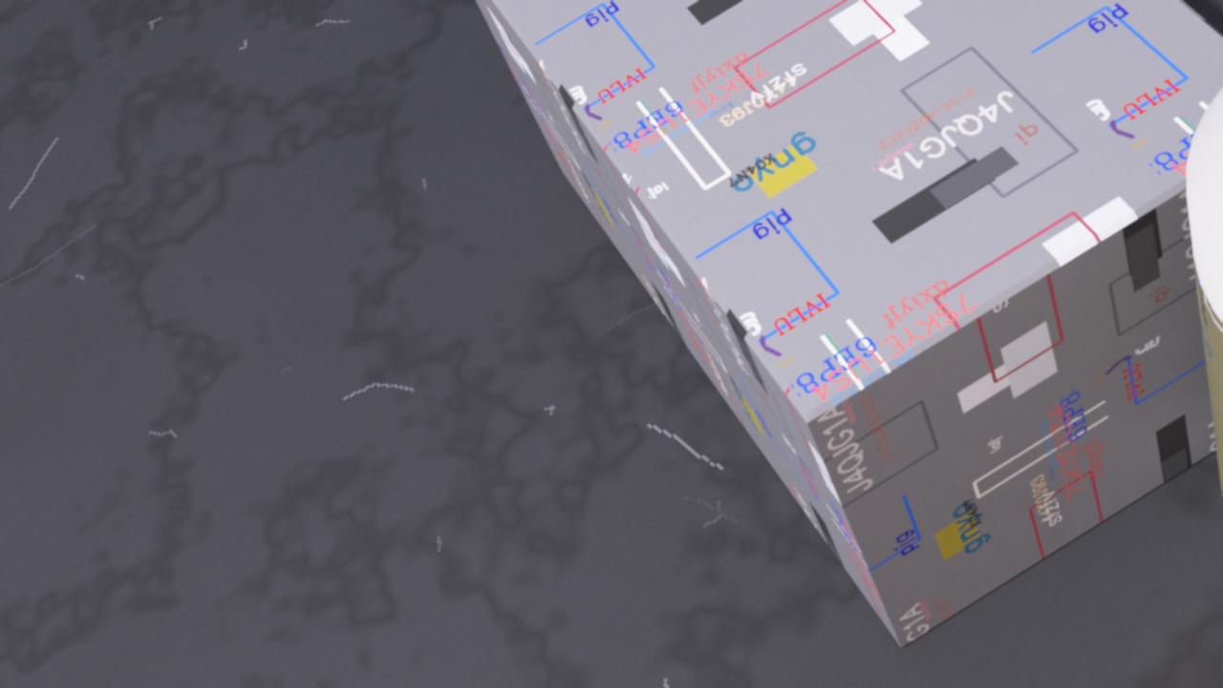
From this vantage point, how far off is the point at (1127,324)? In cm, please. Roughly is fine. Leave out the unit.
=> 27
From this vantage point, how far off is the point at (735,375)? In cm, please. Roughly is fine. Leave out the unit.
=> 30
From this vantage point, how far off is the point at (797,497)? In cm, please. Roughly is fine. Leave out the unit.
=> 32
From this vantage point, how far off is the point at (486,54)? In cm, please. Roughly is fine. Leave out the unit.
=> 41
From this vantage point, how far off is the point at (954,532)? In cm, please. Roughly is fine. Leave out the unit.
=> 28
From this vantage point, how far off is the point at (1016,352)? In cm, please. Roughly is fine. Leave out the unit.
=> 26
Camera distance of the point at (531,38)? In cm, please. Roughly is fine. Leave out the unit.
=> 31
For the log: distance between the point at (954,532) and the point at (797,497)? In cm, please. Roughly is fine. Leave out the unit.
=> 4
